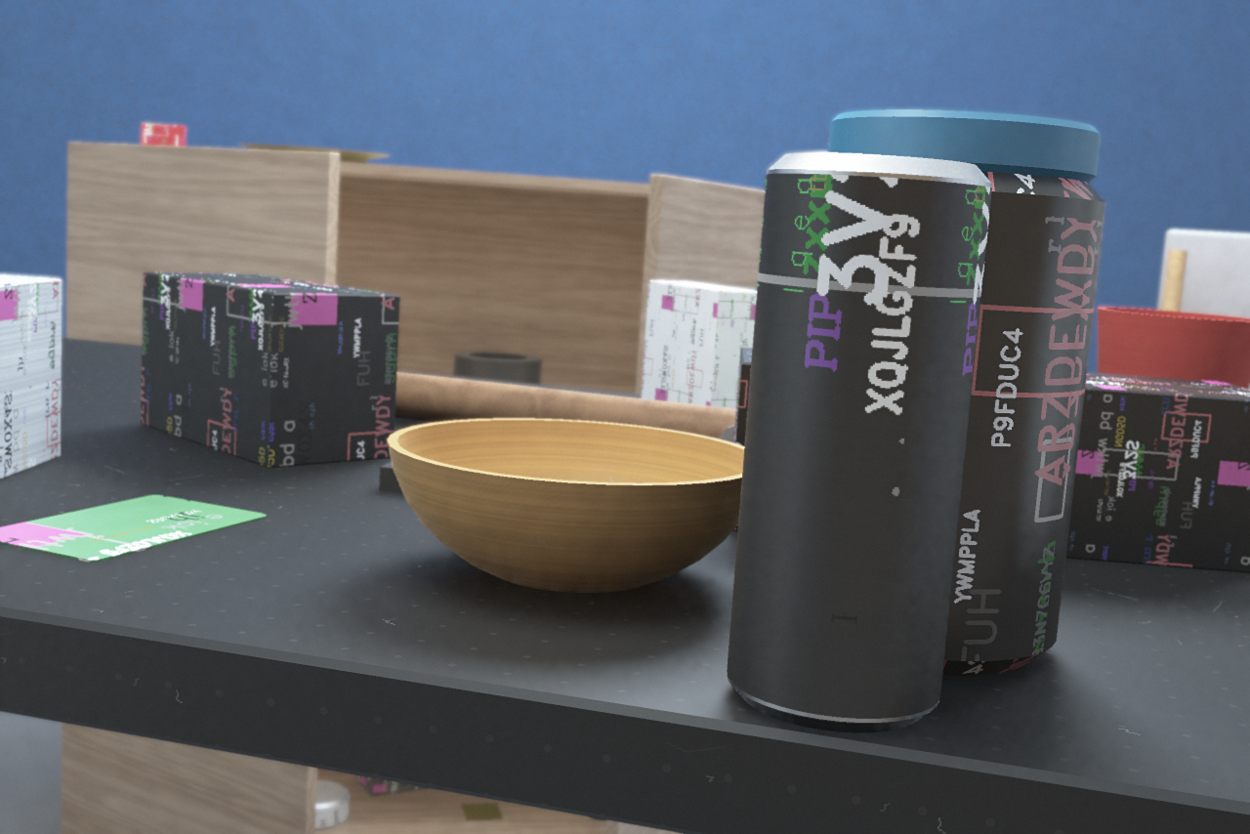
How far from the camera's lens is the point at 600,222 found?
195.5cm

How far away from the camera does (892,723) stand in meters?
0.326

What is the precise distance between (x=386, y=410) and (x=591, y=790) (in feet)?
1.078

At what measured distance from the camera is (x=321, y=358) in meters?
0.610

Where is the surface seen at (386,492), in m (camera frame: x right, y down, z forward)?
(-0.097, 0.031, 0.566)

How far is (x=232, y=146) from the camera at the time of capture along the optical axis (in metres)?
3.171

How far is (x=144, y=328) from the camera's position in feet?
2.238

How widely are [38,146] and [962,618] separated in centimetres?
313.7

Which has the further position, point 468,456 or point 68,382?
point 68,382

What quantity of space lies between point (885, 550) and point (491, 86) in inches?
120.73

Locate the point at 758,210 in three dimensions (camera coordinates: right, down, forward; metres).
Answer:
(0.158, -0.244, 1.643)

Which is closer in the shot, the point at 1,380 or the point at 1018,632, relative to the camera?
the point at 1018,632

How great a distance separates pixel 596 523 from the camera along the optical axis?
0.399 meters

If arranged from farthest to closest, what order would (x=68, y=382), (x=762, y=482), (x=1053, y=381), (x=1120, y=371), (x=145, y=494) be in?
(x=68, y=382)
(x=1120, y=371)
(x=145, y=494)
(x=1053, y=381)
(x=762, y=482)

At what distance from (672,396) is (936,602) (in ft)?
1.634

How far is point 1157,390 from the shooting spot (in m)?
0.526

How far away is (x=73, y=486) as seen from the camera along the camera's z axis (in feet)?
1.764
